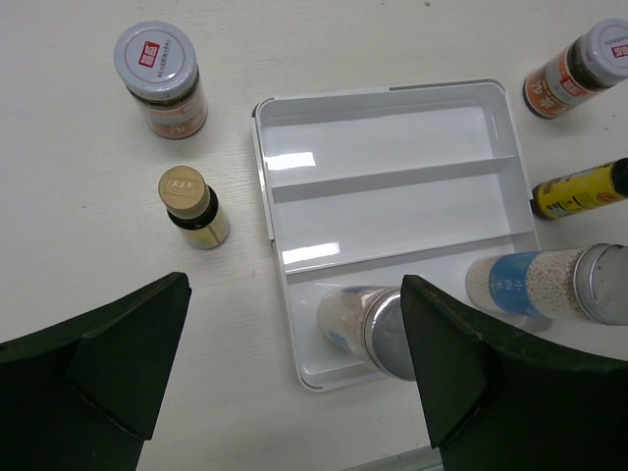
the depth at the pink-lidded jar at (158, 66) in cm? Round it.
30
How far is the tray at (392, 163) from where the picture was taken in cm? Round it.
41
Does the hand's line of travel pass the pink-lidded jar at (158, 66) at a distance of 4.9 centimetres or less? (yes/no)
no
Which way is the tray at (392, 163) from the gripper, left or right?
right
